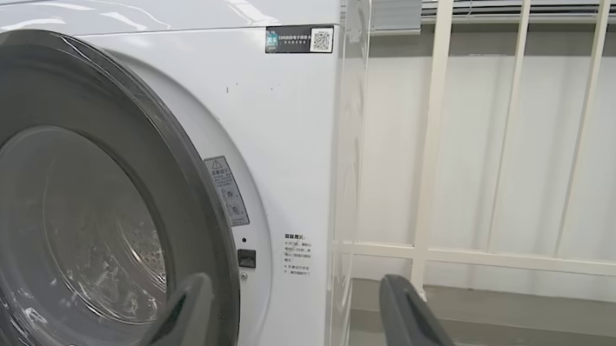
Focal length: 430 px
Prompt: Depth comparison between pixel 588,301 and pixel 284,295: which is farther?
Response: pixel 588,301

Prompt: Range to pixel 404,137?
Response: about 145 centimetres

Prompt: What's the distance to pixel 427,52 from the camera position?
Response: about 142 centimetres

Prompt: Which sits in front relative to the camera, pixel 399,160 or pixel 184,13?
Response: pixel 184,13

